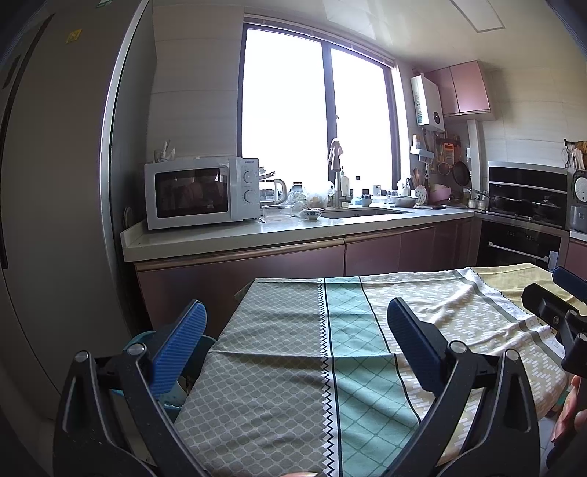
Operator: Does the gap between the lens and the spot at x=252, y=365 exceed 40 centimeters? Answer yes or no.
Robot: no
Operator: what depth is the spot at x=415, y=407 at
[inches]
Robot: 6.5 inches
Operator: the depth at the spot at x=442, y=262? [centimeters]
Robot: 122.7 centimeters
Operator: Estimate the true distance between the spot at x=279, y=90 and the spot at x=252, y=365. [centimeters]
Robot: 152.7 centimeters
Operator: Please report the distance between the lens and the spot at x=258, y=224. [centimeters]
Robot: 81.6 centimeters
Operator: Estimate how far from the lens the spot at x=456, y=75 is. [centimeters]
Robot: 134.9 centimeters
